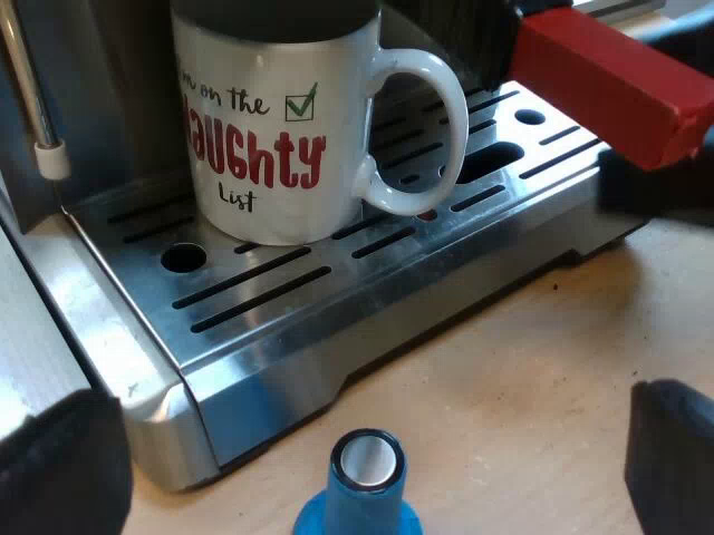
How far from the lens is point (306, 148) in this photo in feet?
0.864

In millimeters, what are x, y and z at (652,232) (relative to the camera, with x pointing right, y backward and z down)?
(174, -414, -32)

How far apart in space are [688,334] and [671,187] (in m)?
0.170

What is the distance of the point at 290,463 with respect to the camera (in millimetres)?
286

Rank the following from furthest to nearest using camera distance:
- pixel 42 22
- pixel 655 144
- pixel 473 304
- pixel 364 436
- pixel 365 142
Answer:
pixel 473 304 → pixel 365 142 → pixel 42 22 → pixel 364 436 → pixel 655 144

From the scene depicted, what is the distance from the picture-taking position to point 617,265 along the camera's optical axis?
1.282 ft

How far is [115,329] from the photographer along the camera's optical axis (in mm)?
261

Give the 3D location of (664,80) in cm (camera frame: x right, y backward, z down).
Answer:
(6.2, -14.2, -4.3)

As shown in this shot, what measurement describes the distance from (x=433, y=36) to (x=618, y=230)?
0.243m

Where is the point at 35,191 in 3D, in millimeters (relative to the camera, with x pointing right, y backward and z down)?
(-141, -291, -40)

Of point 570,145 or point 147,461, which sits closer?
point 147,461

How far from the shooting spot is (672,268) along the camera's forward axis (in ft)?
1.288

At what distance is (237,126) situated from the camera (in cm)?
25.5

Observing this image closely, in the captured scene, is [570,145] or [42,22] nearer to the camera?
[42,22]

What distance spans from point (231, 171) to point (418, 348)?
129 mm

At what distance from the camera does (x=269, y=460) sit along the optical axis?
0.286 m

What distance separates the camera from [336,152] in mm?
273

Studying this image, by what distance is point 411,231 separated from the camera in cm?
31.4

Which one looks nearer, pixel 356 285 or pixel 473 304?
pixel 356 285

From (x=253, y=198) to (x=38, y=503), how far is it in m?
0.196

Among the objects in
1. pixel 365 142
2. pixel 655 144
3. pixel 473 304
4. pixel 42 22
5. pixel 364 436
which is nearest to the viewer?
pixel 655 144

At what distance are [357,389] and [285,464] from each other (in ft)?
0.164

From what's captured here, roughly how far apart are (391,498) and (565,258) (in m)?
0.214
